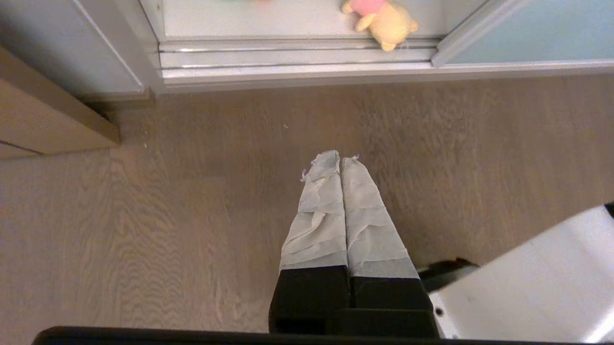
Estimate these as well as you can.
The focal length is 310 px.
Q: which is deeper pixel <490, 230> or pixel <449, 321>
Tell me briefly.
A: The farther one is pixel <490, 230>.
Q: How far is pixel <596, 145> from me, looking through this camera? Round it. Tell me briefly.
A: 106 cm from the camera.
Q: Pixel <259, 166> — depth? Round it. Tell me briefly.
A: 78 cm or so.
Q: Distance of pixel <308, 33> relative to pixel <596, 145>? Round it. Tell me briefly.
A: Best guess: 105 cm.
Q: What's the range from the camera to pixel <308, 33>? Round it. Tell me briefly.
A: 78 cm from the camera.
Q: Depth reading at pixel <202, 239>? Round it. Tell me briefly.
A: It's about 73 cm away.
